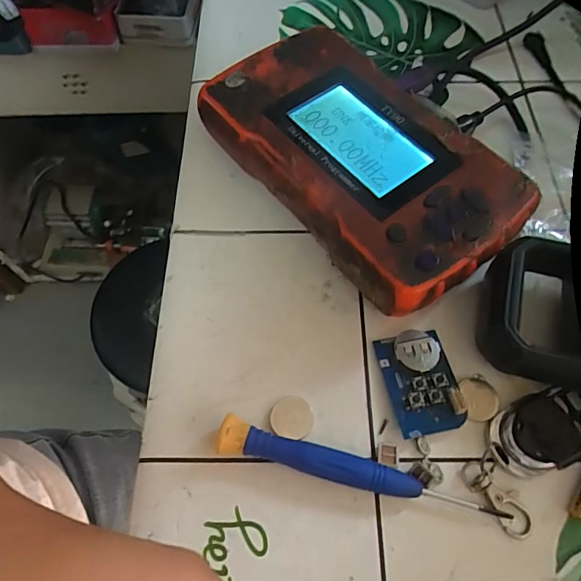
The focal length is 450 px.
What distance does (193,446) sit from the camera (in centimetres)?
20.3

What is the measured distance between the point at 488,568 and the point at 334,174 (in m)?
0.184

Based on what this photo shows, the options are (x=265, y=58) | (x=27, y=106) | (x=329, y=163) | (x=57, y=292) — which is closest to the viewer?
(x=329, y=163)

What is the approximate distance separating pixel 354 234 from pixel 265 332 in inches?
2.58

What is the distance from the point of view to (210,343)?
226mm

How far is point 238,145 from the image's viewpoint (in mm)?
252

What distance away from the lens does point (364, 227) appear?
0.692 feet

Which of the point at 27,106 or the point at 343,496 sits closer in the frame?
the point at 343,496

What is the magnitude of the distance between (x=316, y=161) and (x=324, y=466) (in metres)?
0.145

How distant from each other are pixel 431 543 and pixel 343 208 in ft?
0.489

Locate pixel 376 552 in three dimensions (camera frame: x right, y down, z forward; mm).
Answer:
(35, 107, 186)

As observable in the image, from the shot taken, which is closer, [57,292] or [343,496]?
[343,496]

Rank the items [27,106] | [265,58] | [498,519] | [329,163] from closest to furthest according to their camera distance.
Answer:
[498,519]
[329,163]
[265,58]
[27,106]

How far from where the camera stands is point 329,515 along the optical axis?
192mm

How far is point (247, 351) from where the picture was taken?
0.730ft

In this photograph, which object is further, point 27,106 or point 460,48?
point 27,106

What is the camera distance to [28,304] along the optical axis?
3.435 ft

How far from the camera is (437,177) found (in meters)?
0.225

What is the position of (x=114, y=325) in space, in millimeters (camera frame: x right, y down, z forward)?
(-289, 57, 744)

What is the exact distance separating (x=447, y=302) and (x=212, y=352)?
0.118 m

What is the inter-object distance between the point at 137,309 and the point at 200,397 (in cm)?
58.7

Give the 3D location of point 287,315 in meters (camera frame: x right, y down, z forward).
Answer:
(-0.002, 0.013, 0.231)

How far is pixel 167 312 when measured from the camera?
232 mm
